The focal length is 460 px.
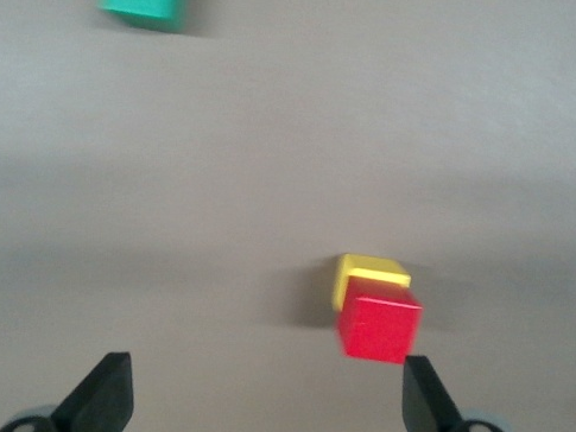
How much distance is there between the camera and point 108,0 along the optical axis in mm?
344

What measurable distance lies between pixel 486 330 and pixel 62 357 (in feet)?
1.353

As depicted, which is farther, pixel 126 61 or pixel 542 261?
pixel 542 261

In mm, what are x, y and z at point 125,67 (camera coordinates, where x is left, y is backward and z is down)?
(141, -398, -129)

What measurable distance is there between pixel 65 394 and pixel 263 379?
0.632ft

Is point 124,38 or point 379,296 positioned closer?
point 379,296

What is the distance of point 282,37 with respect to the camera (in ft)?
1.296

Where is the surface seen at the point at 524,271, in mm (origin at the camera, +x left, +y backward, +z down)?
(-228, -438, 53)

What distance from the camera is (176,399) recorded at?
1.494 feet

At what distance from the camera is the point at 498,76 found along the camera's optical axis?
404mm

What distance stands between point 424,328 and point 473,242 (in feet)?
0.312

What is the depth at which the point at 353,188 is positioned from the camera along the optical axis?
1.380 ft

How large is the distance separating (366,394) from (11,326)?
1.143ft

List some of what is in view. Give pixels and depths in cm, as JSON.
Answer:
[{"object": "red cube", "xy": [379, 321], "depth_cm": 34.6}, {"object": "yellow cube", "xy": [368, 272], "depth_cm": 38.7}]

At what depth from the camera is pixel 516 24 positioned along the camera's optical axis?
39.6 centimetres

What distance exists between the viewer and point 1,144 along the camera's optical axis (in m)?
0.408

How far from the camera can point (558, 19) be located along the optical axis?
396mm
